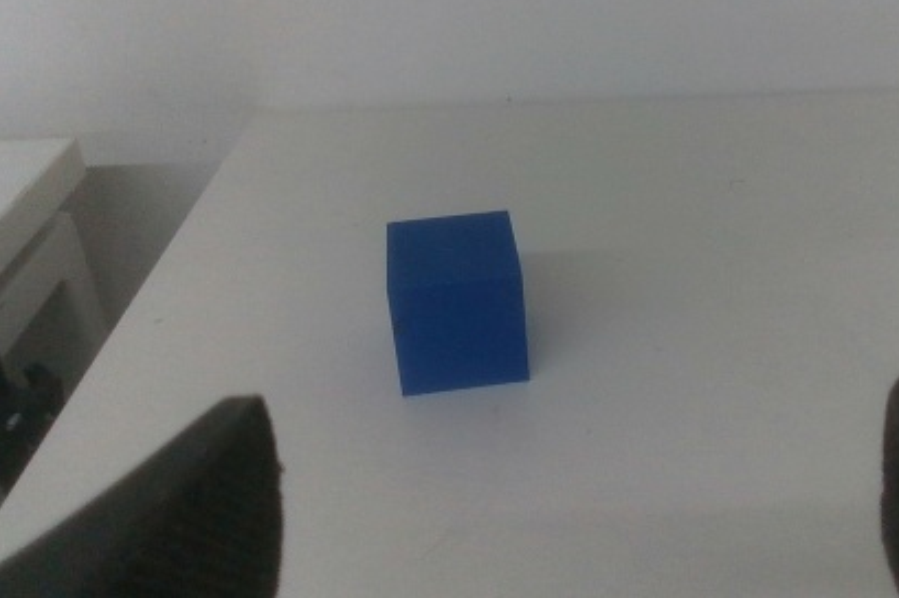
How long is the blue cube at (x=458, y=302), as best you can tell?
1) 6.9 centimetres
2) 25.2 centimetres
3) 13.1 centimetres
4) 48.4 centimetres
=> 1
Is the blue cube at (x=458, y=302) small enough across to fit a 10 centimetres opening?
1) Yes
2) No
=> 1
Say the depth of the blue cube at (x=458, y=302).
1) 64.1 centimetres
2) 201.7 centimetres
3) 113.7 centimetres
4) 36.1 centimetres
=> 4
